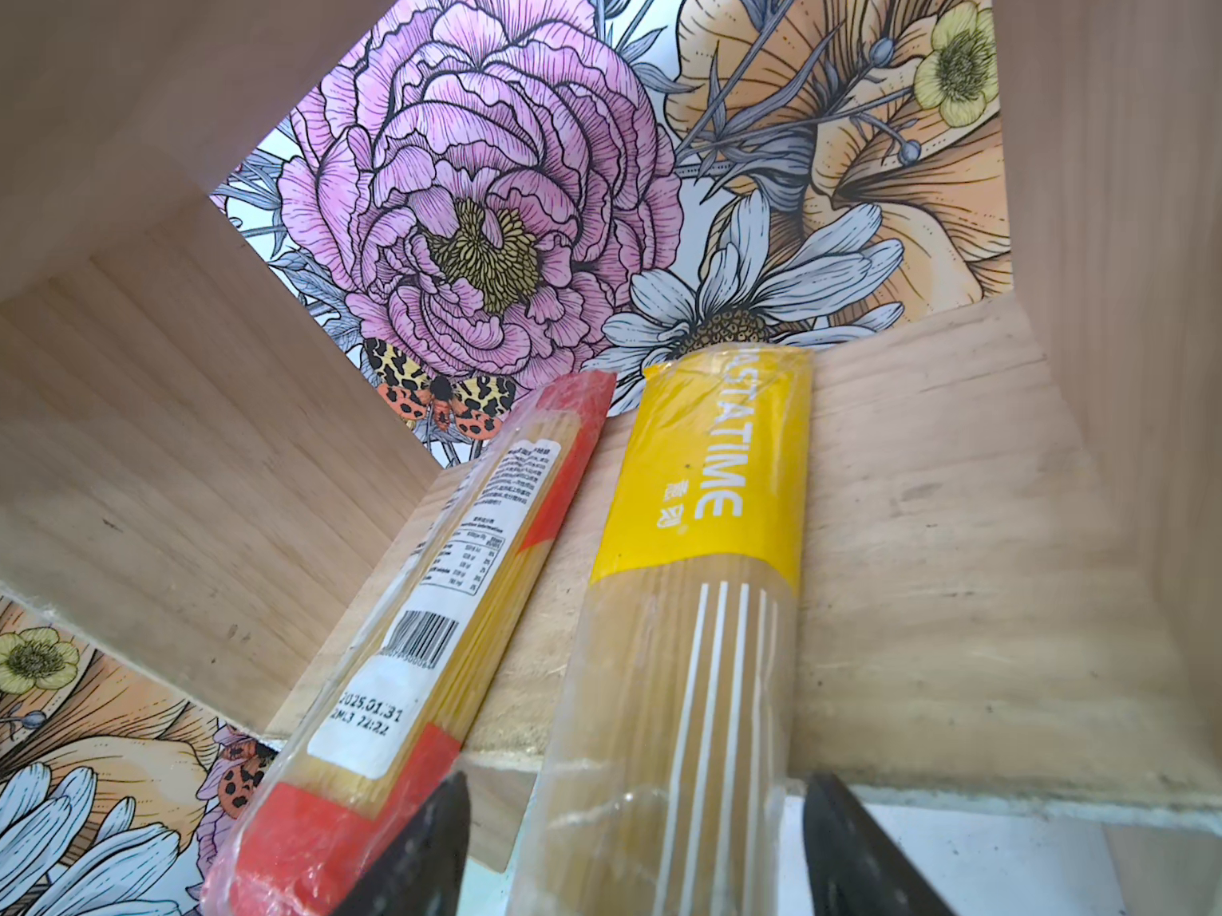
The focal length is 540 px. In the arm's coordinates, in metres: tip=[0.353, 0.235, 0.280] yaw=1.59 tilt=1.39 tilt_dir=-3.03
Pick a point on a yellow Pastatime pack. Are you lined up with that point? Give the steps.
Yellow Pastatime pack: pixel (713, 475)
Spot straight below the gripper: (704, 869)
Error right in the image ≈ 0.021 m
Error up in the image ≈ 0.105 m
Image right, in the arm's axes = (cos(yaw), sin(yaw)) = (cos(1.59), sin(1.59)) = (-0.019, 1.000)
Image up, in the arm's axes = (-sin(yaw), cos(yaw)) = (-1.000, -0.019)
Move = error right × image right + error up × image up = 0.021 × (-0.019, 1.000) + 0.105 × (-1.000, -0.019) = (-0.105, 0.019) m
New position = tip + move = (0.353, 0.235) + (-0.105, 0.019) = (0.248, 0.254) m
Distance to move = √((-0.105)² + 0.019²) = 0.107 m
Lined up (within 0.02 m)? 0.107 ≥ 0.02, so no
